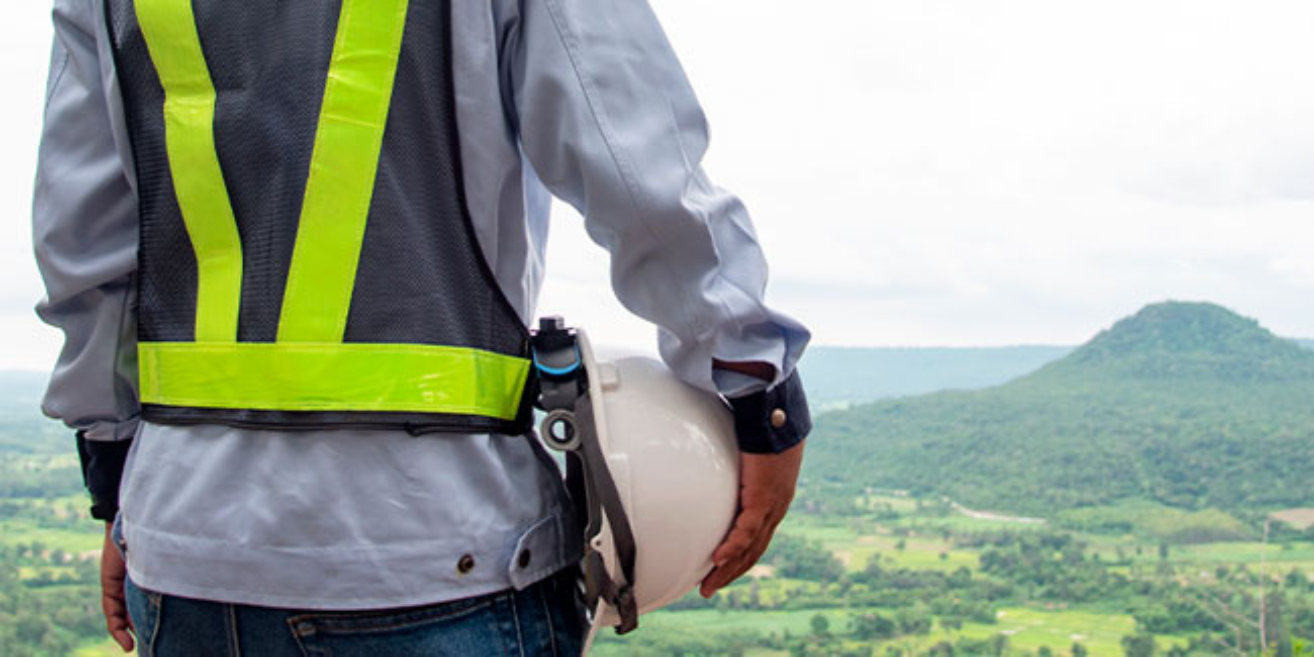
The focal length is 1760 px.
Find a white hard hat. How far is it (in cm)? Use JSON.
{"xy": [655, 474], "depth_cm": 159.9}
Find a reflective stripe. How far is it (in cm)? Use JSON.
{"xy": [330, 379], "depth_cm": 147.6}
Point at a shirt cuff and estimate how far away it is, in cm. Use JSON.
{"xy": [773, 417], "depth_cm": 158.9}
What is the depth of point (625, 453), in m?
1.59
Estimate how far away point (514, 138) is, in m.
1.55
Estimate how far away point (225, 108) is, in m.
1.52
